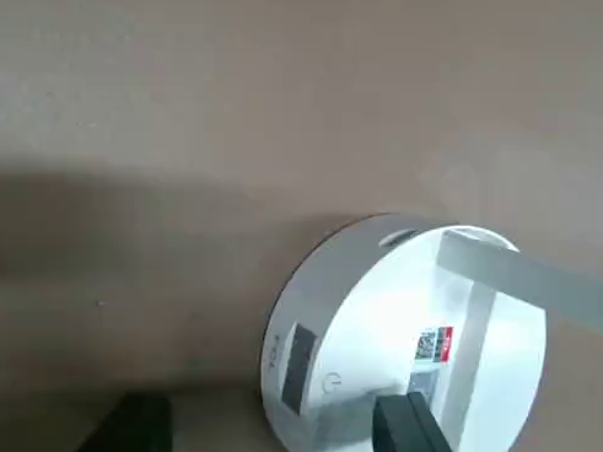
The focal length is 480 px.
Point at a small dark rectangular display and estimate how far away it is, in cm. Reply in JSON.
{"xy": [303, 340], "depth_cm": 15.7}
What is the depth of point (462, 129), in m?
0.21
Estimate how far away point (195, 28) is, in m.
0.15
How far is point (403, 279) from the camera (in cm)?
16.0
